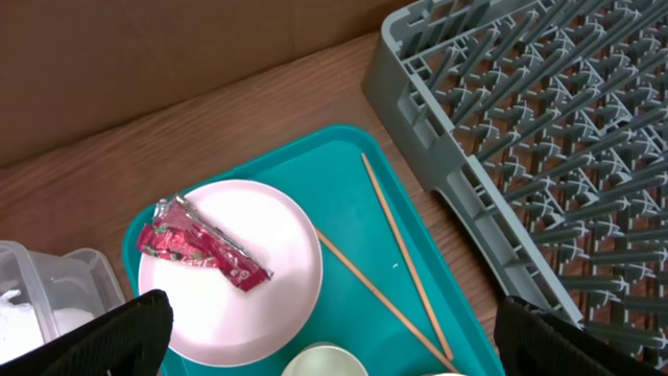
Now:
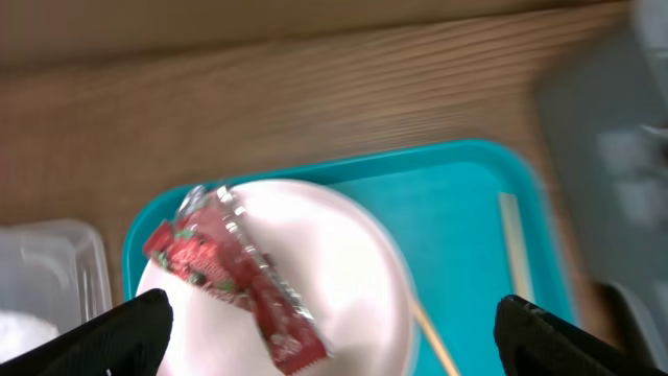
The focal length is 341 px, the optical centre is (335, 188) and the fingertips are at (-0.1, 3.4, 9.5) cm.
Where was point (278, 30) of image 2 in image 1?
[191, 91]
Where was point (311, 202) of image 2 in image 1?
[238, 190]
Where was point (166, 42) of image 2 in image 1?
[117, 118]
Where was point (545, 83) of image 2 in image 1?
[366, 81]
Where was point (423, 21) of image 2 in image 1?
[284, 62]
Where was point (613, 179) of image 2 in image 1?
[409, 126]
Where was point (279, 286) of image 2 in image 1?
[229, 243]
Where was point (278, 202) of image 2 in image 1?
[216, 195]
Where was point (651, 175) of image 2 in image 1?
[418, 117]
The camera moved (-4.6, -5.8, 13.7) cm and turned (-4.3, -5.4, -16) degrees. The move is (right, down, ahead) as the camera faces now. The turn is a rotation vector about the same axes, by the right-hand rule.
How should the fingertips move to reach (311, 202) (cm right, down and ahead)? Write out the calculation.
Match in image 1: (238, 190)
Lens distortion: small
With the camera's turn undone = (238, 190) rotated by (4.3, 5.4, 16) degrees = (278, 143)
Shift in y = 143 - 202 = -59 px
Pixels from centre = 143 - 188 = -45 px
Depth = (focal length * move down - pixels from centre * move ahead) / shift = (341 * (-5.8) - (-45) * 13.7) / (-59) = (-1977.8 - (-616.5)) / (-59) = -1361.3 / (-59) = 23.1 cm
Right of the camera = (x - centre x) * depth / focal length = (311 - 335) * 23.1 / 341 = -1.6 cm
Down from the camera = (y - centre y) * depth / focal length = (202 - 188) * 23.1 / 341 = 0.9 cm
From the fingertips = (right, down, depth) - fingertips = (-1.6, 0.9, 23.1) - (-0.1, 3.4, 9.5) = (-1.5, -2.5, 13.6) cm
Would the fingertips close on that exact spot? no
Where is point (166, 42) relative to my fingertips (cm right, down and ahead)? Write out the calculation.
Match in image 1: (117, 118)
Lens distortion: small
With the camera's turn undone = (117, 118) rotated by (4.3, 5.4, 16) degrees = (185, 43)
Shift in x = 185 - 166 = 19 px
Pixels from centre = 185 - 335 = -150 px
Depth = (focal length * move right - pixels from centre * move ahead) / shift = (341 * (-4.6) - (-150) * 13.7) / 19 = (-1568.6 - (-2055)) / 19 = 486.4 / 19 = 25.6 cm
Right of the camera: about -12.8 cm
Down from the camera: about -11.1 cm
From the fingertips = (right, down, depth) - fingertips = (-12.8, -11.1, 25.6) - (-0.1, 3.4, 9.5) = (-12.7, -14.5, 16.1) cm
Would the fingertips close on that exact spot? no
